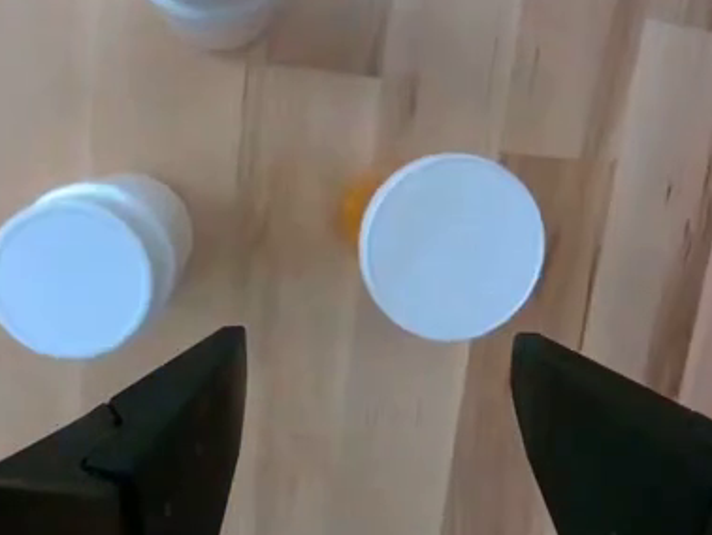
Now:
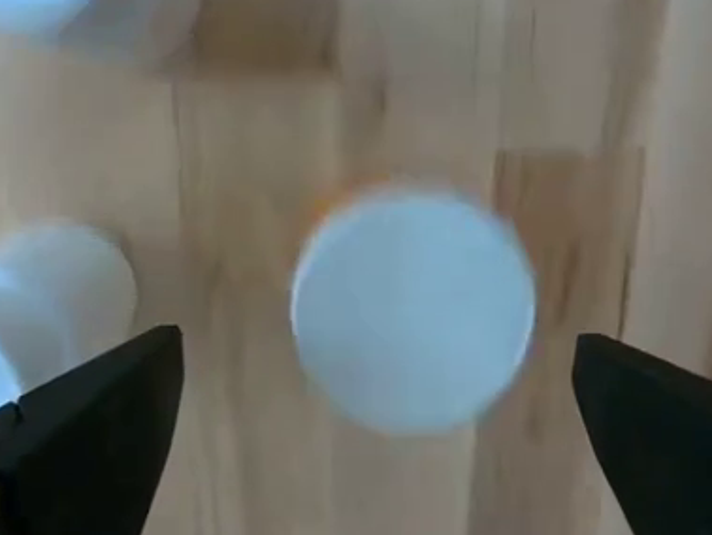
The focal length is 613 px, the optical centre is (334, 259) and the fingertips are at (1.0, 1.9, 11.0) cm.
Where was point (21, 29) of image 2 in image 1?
[174, 6]
